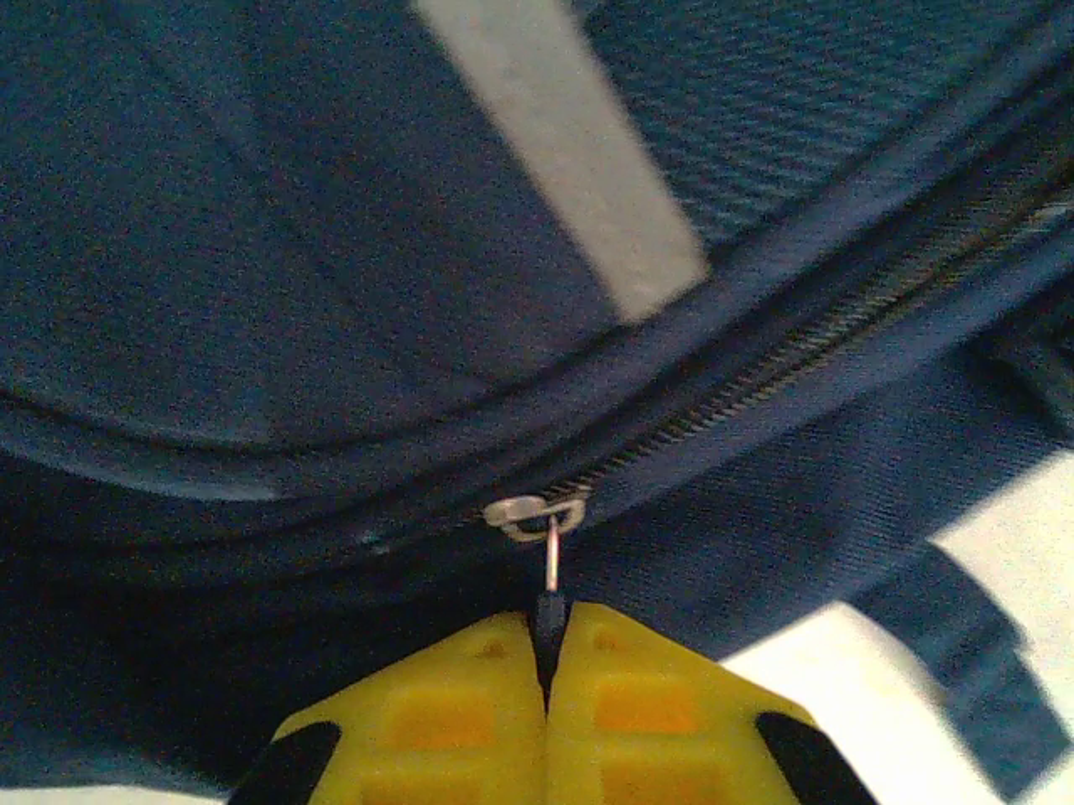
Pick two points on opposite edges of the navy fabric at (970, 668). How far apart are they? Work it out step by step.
Physical size ≈ 2.4 cm
Opposite edges: (941, 691), (1018, 631)
Apparent size = √((1018 - 941)² + (691 - 631)²) = 98 px
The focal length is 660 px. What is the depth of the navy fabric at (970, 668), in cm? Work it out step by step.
Depth = focal length × physical size / apparent size = 660 × 2.4 / 98 = 16.2 cm
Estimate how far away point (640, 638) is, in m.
0.080
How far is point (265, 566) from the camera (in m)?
0.095
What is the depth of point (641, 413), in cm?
8.4
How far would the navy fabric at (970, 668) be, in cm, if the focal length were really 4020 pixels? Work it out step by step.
Depth = focal length × physical size / apparent size = 4020 × 2.4 / 98 = 98.4 cm
